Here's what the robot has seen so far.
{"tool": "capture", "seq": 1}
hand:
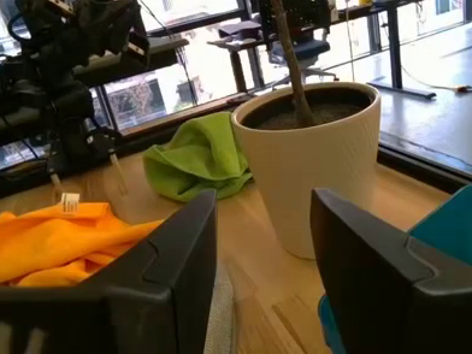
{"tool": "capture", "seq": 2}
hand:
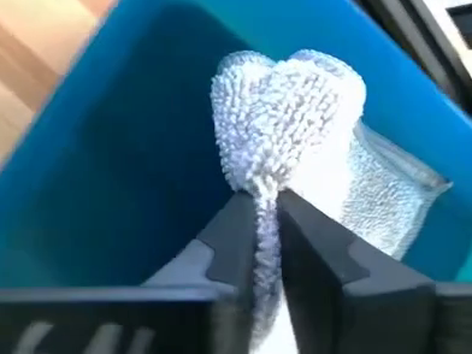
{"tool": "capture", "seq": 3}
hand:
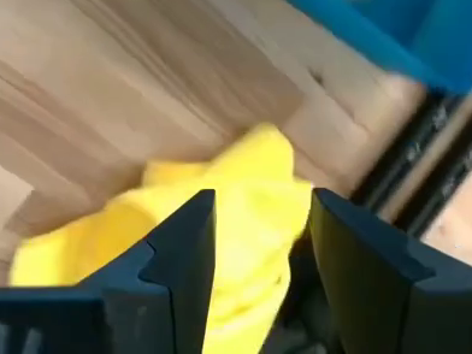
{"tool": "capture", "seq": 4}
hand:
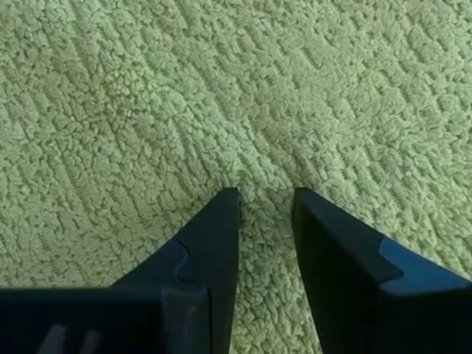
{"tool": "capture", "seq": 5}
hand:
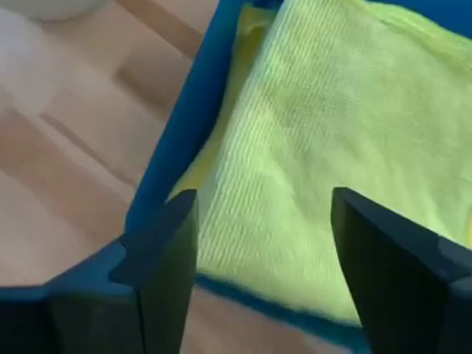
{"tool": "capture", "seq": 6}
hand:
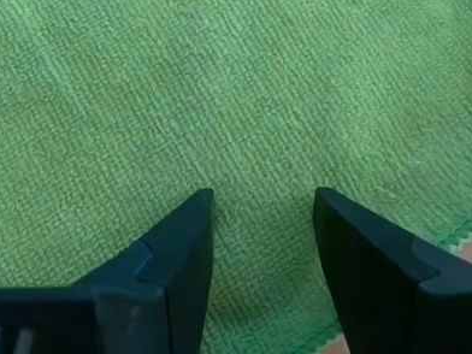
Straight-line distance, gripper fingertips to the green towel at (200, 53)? 2.0 inches
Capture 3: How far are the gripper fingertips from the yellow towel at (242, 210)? 4.7 inches
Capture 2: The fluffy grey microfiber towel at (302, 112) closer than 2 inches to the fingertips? yes
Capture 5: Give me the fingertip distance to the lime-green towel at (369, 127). 3.8 inches
